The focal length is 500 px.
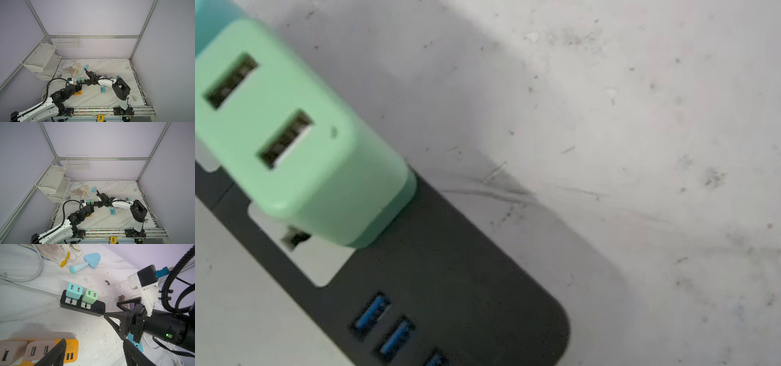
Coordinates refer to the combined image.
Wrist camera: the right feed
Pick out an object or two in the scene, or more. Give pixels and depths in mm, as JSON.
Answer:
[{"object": "black socket strip", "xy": [487, 313], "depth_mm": 133}, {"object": "green plug", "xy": [289, 136], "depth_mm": 103}]

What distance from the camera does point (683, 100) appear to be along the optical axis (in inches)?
6.66

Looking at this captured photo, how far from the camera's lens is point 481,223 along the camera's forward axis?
0.556ft

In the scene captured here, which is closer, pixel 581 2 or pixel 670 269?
pixel 670 269

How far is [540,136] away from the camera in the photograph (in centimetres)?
17.3

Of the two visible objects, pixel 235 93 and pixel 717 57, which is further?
pixel 717 57

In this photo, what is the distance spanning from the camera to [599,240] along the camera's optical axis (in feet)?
0.534

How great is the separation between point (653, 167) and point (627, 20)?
0.167 feet

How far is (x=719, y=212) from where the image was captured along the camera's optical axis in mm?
160

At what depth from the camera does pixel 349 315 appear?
0.138m

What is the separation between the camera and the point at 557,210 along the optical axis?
0.548 ft

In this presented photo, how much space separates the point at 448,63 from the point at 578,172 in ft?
0.197

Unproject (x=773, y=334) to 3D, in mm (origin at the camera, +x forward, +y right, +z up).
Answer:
(150, 88, -44)

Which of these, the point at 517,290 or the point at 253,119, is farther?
the point at 517,290

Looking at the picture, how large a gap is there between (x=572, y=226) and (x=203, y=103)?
0.110m

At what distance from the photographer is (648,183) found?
0.165 meters

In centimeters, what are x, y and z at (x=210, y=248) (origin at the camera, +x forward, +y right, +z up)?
(18.1, -10.0, -2.2)

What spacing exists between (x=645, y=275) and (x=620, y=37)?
0.078 metres
